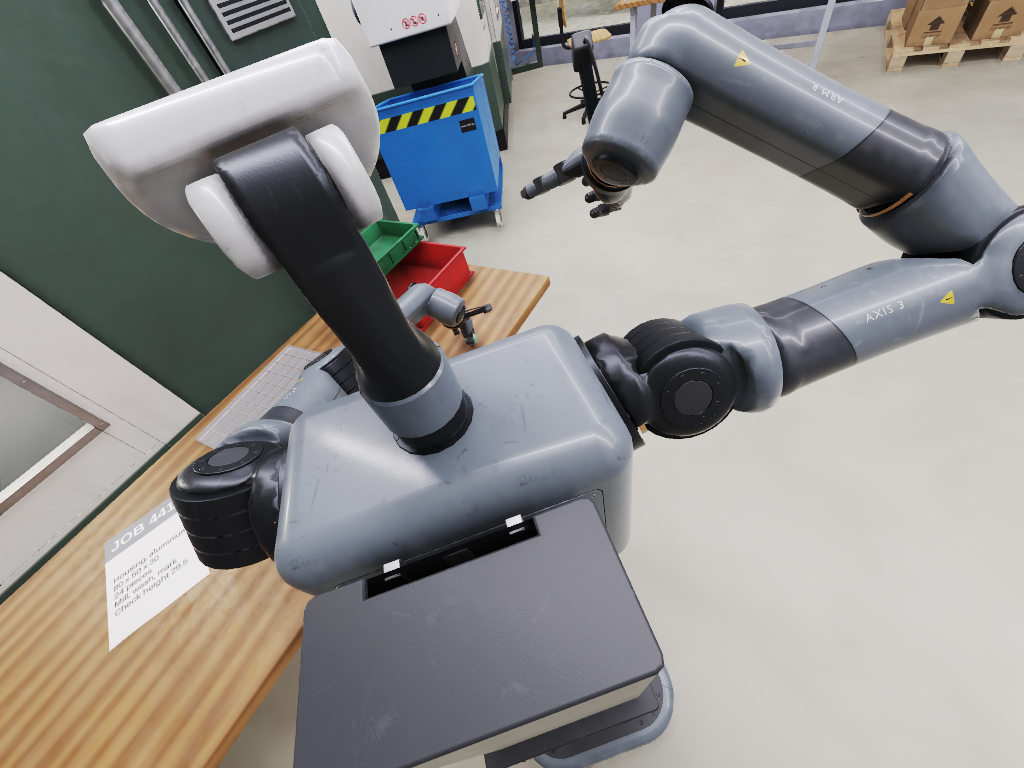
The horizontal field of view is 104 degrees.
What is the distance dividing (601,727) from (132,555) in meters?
1.105

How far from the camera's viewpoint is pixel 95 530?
3.310 ft

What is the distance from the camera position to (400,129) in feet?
8.539

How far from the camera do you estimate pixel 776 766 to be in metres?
1.055

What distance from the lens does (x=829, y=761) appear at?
1041mm

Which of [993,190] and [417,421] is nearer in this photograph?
[417,421]

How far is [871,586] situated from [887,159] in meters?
1.491

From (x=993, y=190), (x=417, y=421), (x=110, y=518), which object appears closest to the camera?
(x=417, y=421)

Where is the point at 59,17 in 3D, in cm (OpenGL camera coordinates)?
(-101.5, 82.2, -89.2)

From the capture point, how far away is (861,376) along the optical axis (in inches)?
66.85

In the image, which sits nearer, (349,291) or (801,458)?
(349,291)

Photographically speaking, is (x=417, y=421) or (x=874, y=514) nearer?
(x=417, y=421)

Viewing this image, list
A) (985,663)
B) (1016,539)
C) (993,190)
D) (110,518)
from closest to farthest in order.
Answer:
1. (993,190)
2. (110,518)
3. (985,663)
4. (1016,539)

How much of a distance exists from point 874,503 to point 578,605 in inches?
68.42

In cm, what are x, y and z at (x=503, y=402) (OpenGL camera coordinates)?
(-0.7, -1.5, -32.1)

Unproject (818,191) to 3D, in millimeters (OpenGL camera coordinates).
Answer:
(1975, 1241, -2562)

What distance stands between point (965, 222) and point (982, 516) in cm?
162.7

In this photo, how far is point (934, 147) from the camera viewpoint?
0.310 meters

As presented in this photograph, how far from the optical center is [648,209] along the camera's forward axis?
2853mm

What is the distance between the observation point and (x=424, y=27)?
253.7 cm

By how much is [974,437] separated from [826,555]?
2.480 feet

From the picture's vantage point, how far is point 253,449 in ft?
1.273

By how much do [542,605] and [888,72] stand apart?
5.279 m
